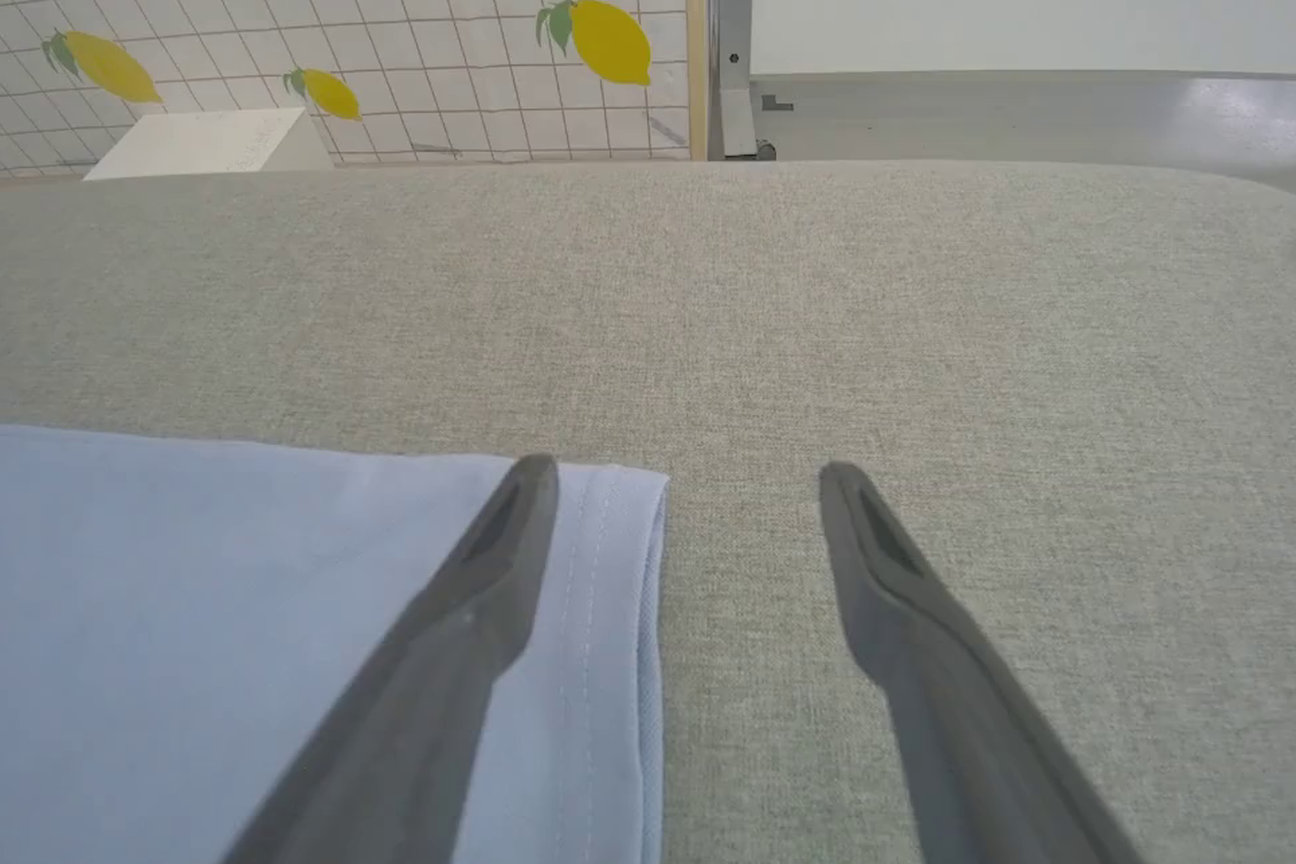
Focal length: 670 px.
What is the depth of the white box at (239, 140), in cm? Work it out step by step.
Actual size ≈ 24.0 cm
Opposite edges: (113, 147), (319, 137)
Apparent size = sqrt((319 - 113)^2 + (147 - 137)^2) = 206 px
Depth = focal length * actual size / apparent size = 670 * 24.0 / 206 = 78.1 cm
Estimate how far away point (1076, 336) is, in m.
0.222
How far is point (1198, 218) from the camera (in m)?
0.267
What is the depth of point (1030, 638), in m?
0.160
